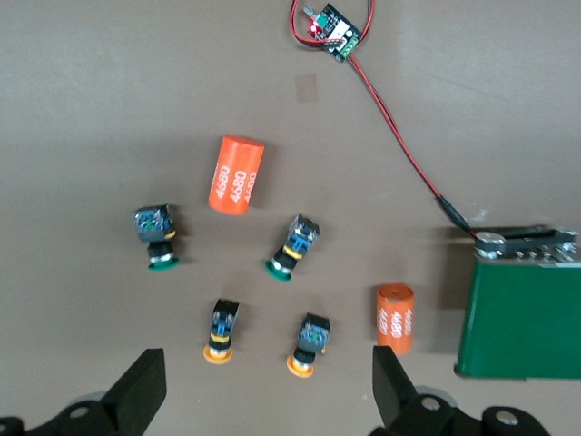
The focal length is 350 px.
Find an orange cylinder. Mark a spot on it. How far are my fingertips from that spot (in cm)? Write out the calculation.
Where the fingertips would meet: at (271, 355), depth ≈ 16.4 cm
Orange cylinder: at (241, 153), depth ≈ 37.6 cm
Forward = object depth - fingertip depth = 37.6 - 16.4 = 21.2 cm
Right of the fingertips ≈ -4.6 cm
Down from the fingertips ≈ -13.5 cm
Total distance = sqrt(forward^2 + right^2 + down^2) = sqrt(21.2^2 + (-4.6)^2 + (-13.5)^2) = 25.6 cm
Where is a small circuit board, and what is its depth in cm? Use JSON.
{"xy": [329, 24], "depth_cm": 36.2}
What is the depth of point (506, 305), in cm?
39.2
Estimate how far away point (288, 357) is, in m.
0.499
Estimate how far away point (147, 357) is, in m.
0.139
